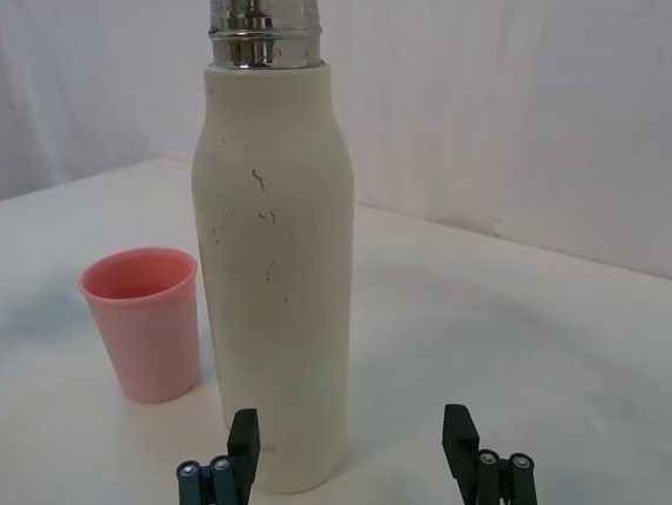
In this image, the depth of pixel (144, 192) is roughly 66.3 centimetres.
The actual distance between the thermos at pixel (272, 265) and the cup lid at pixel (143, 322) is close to 12.0 centimetres.
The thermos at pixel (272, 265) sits 18.1 centimetres from the camera.
